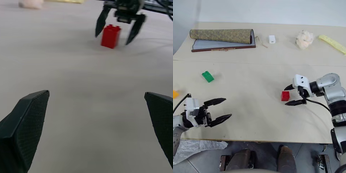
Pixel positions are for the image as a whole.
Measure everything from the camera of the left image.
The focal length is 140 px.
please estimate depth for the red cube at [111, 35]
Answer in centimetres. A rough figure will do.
30 cm
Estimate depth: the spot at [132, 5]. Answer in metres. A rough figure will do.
0.29 m
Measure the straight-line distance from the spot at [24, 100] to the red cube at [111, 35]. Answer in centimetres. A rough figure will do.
27 cm
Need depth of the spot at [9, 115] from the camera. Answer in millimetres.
66 mm
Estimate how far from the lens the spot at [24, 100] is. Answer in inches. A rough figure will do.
3 in
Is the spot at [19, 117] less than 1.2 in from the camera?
No
